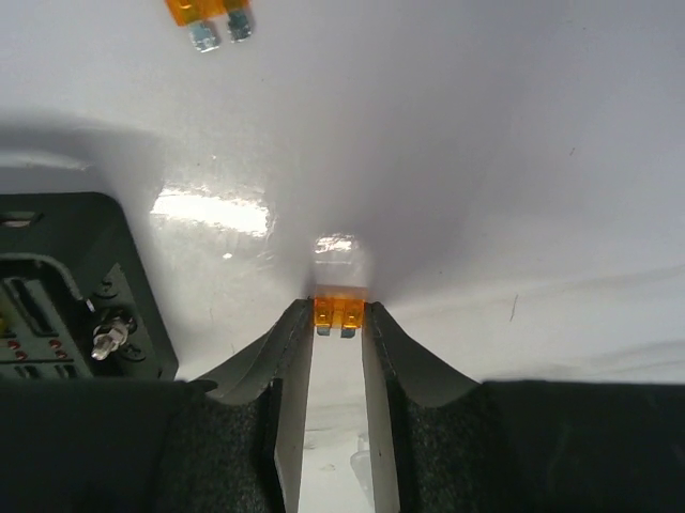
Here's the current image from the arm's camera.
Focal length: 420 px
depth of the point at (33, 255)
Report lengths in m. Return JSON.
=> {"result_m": 0.099}
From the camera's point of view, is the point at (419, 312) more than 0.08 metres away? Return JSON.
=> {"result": true}
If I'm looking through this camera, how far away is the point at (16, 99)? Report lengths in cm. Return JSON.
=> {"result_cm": 11.0}
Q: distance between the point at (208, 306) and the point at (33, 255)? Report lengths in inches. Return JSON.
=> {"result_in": 2.5}
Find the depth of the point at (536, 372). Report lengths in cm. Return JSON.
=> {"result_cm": 18.0}
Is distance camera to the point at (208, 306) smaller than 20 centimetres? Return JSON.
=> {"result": true}
